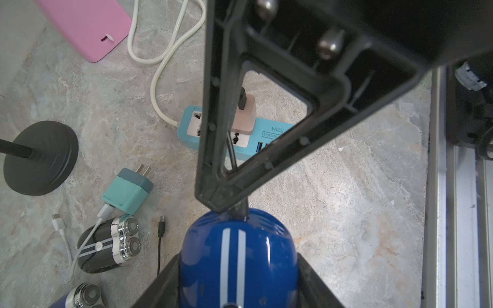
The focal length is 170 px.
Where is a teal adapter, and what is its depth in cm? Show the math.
Pixel: (125, 192)
Edges: (116, 177), (145, 198)
Span in pixels = √((145 − 116)² + (198 − 177)²) = 36 px
Actual span ≈ 4.3 cm
Depth = focal length × actual span ÷ span in pixels = 170 × 4.3 ÷ 36 = 20.3 cm
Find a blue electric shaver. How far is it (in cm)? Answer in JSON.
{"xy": [237, 256], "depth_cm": 6.7}
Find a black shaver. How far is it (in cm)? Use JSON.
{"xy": [106, 245], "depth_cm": 19.9}
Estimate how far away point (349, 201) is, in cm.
21.3
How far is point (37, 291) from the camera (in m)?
0.219
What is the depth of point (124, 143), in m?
0.260
